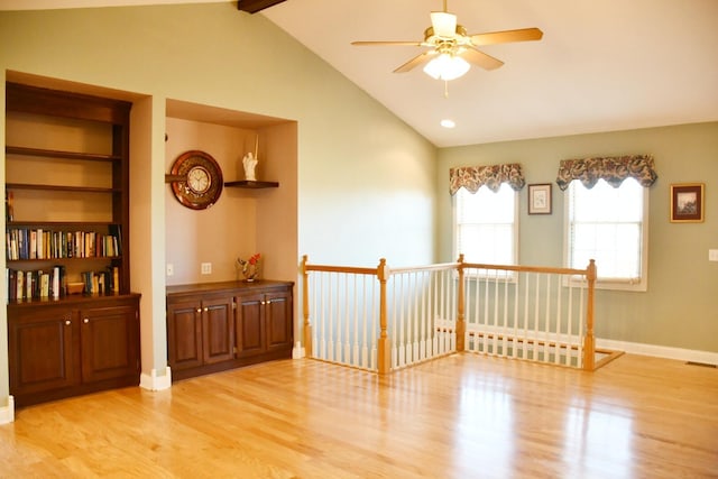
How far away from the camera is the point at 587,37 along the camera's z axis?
4.88 m

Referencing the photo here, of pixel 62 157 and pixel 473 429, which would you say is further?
pixel 62 157

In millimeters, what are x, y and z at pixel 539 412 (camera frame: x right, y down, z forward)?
(1363, 1307, 4234)

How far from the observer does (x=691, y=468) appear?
3248mm

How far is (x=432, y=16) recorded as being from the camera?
11.5ft

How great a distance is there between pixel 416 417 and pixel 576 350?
11.1 feet

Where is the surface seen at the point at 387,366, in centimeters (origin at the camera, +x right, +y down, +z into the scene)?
(27, 121, 532)

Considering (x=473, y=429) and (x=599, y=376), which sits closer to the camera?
(x=473, y=429)

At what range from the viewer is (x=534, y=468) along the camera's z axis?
10.6 ft

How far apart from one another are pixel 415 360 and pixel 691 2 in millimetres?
3920

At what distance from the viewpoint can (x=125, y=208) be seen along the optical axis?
5023mm

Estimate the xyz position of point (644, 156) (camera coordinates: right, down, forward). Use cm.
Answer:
(318, -92, 623)

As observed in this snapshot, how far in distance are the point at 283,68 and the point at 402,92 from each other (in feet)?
4.93

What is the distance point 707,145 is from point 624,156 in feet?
2.65

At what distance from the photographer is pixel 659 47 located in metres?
4.83

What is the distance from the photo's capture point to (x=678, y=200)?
6.07 metres

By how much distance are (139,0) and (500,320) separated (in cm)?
554

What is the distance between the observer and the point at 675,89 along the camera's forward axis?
214 inches

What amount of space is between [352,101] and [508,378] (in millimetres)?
3557

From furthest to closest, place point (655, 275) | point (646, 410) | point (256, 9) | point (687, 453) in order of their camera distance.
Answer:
point (655, 275)
point (256, 9)
point (646, 410)
point (687, 453)

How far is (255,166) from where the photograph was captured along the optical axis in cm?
614

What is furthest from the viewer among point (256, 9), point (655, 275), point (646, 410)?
point (655, 275)
